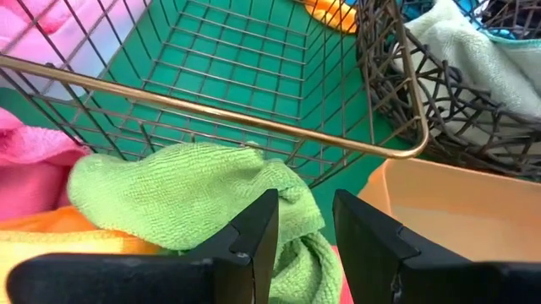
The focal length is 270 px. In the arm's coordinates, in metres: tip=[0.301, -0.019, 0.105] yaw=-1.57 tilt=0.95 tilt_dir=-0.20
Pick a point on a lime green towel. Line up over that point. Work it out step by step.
Lime green towel: at (297, 207)
Spot straight below the gripper: (290, 212)
Error right in the picture ≈ 0.004 m
Error up in the picture ≈ 0.002 m
Picture right, in the arm's axes = (cos(yaw), sin(yaw)) = (cos(-1.57), sin(-1.57)) = (0.001, -1.000)
Picture up, in the arm's axes = (-sin(yaw), cos(yaw)) = (1.000, 0.001)
Move = error right × picture right + error up × picture up = 0.004 × (0.001, -1.000) + 0.002 × (1.000, 0.001) = (0.002, -0.004) m
Target = tip + move = (0.301, -0.019) + (0.002, -0.004) = (0.303, -0.023) m
Distance to move = √(0.002² + (-0.004)²) = 0.004 m
Lined up to begin with (within 0.02 m)? 0.004 < 0.02, so yes
